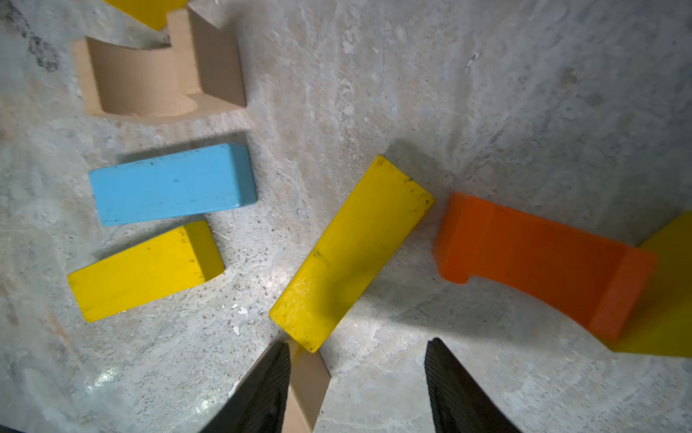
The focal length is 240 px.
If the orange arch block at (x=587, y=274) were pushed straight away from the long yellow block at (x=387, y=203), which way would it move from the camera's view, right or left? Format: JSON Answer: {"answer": "right"}
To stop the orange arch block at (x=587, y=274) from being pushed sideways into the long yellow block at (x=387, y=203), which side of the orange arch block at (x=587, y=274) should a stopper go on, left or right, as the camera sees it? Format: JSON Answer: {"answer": "left"}
